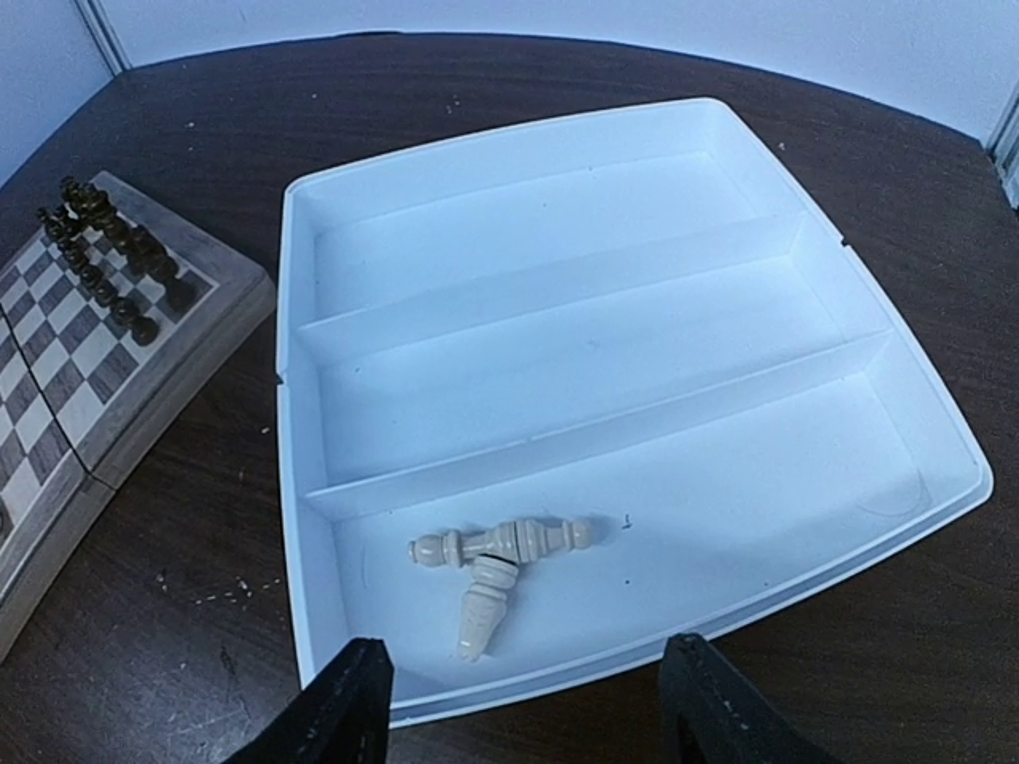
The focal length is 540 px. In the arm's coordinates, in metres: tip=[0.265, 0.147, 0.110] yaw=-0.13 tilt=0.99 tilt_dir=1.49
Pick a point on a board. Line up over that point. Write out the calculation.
Board: at (89, 397)
Spot straight below the gripper: (543, 674)
Error right in the picture ~ -0.240 m
Error up in the picture ~ 0.114 m
Picture right, in the arm's axes = (cos(yaw), sin(yaw)) = (cos(-0.13), sin(-0.13)) = (0.992, -0.130)
Picture up, in the arm's axes = (-sin(yaw), cos(yaw)) = (0.130, 0.992)
Move = error right * picture right + error up * picture up = -0.240 * (0.992, -0.130) + 0.114 * (0.130, 0.992) = (-0.223, 0.144) m
New position = tip + move = (0.265, 0.147) + (-0.223, 0.144) = (0.042, 0.291) m
Distance to move = sqrt((-0.223)**2 + 0.144**2) = 0.265 m
Lined up before moving (within 0.02 m)? 0.265 >= 0.02, so no
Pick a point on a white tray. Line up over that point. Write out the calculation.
White tray: at (599, 317)
Spot straight below the gripper: (543, 674)
Error right in the picture ~ 0.031 m
Error up in the picture ~ 0.158 m
Picture right, in the arm's axes = (cos(yaw), sin(yaw)) = (cos(-0.13), sin(-0.13)) = (0.992, -0.130)
Picture up, in the arm's axes = (-sin(yaw), cos(yaw)) = (0.130, 0.992)
Move = error right * picture right + error up * picture up = 0.031 * (0.992, -0.130) + 0.158 * (0.130, 0.992) = (0.051, 0.153) m
New position = tip + move = (0.265, 0.147) + (0.051, 0.153) = (0.316, 0.300) m
Distance to move = sqrt(0.051**2 + 0.153**2) = 0.161 m
Lined up before moving (within 0.02 m)? 0.161 >= 0.02, so no
